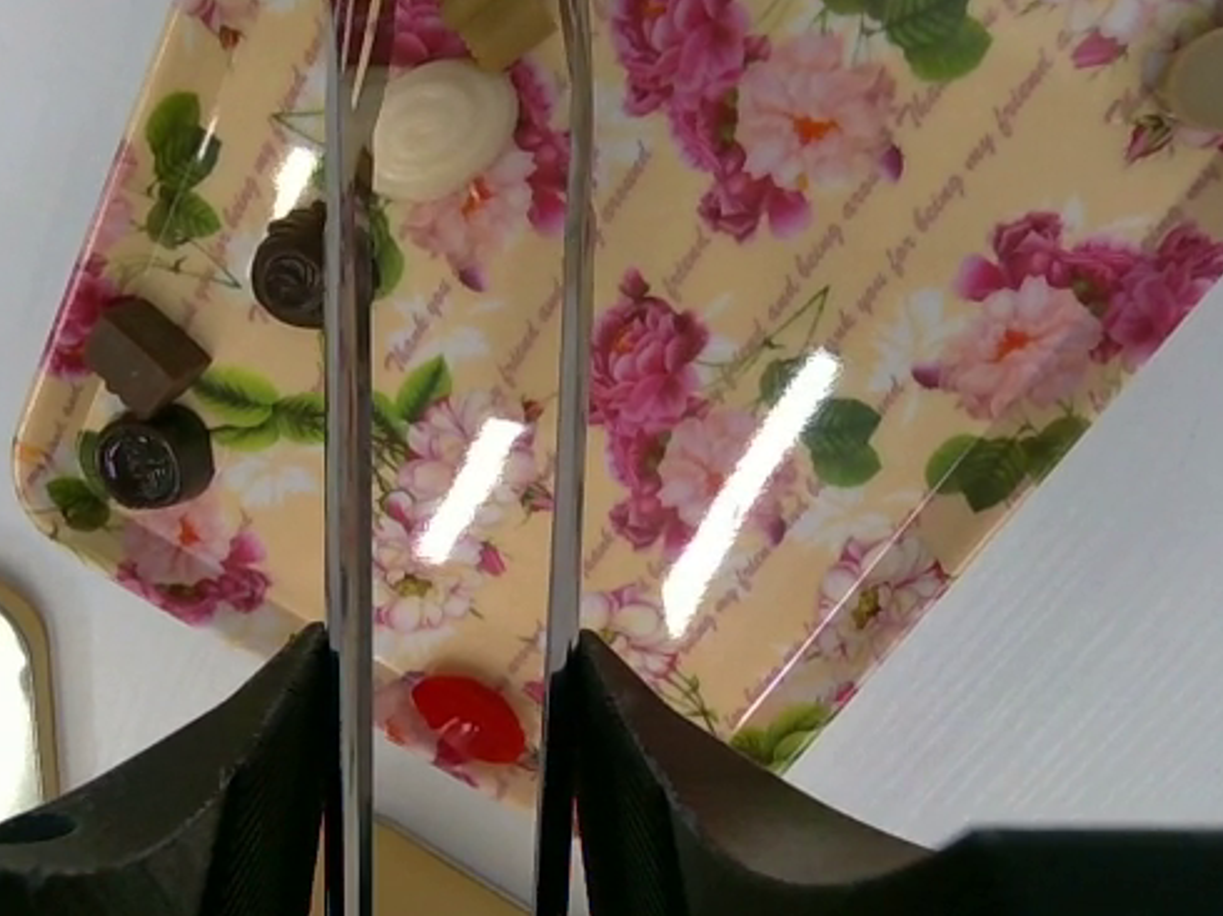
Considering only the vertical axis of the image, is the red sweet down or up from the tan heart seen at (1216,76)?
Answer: down
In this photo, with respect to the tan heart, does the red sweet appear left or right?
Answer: left
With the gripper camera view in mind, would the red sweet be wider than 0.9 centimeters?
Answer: yes
